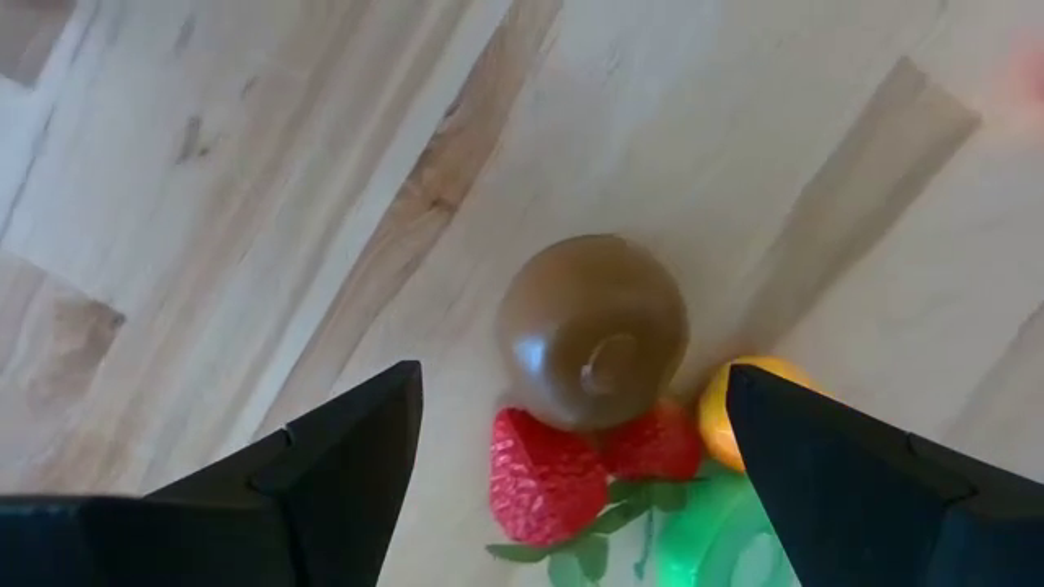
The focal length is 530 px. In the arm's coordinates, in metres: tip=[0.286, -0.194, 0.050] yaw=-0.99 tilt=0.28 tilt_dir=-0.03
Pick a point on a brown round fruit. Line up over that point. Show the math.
Brown round fruit: pixel (591, 331)
Spot straight below the gripper: (561, 373)
Error right in the image ≈ 0.007 m
Error up in the image ≈ 0.010 m
Image right, in the arm's axes = (cos(yaw), sin(yaw)) = (cos(-0.99), sin(-0.99)) = (0.549, -0.836)
Image up, in the arm's axes = (-sin(yaw), cos(yaw)) = (0.836, 0.549)
Move = error right × image right + error up × image up = 0.007 × (0.549, -0.836) + 0.010 × (0.836, 0.549) = (0.012, 0.000) m
Goal = tip + move = (0.286, -0.194) + (0.012, 0.000) = (0.298, -0.194) m
Distance to move = √(0.012² + 0.000²) = 0.012 m
Lined up to begin with (within 0.02 m)? 0.012 < 0.02, so yes
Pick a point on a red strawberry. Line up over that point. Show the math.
Red strawberry: pixel (547, 480)
Spot straight below the gripper: (561, 373)
Error right in the image ≈ -0.001 m
Error up in the image ≈ -0.028 m
Image right, in the arm's axes = (cos(yaw), sin(yaw)) = (cos(-0.99), sin(-0.99)) = (0.549, -0.836)
Image up, in the arm's axes = (-sin(yaw), cos(yaw)) = (0.836, 0.549)
Move = error right × image right + error up × image up = -0.001 × (0.549, -0.836) + (-0.028) × (0.836, 0.549) = (-0.024, -0.015) m
Goal = tip + move = (0.286, -0.194) + (-0.024, -0.015) = (0.262, -0.209) m
Distance to move = √((-0.024)² + (-0.015)²) = 0.028 m
Lined up to begin with (within 0.02 m)? 0.028 ≥ 0.02, so no
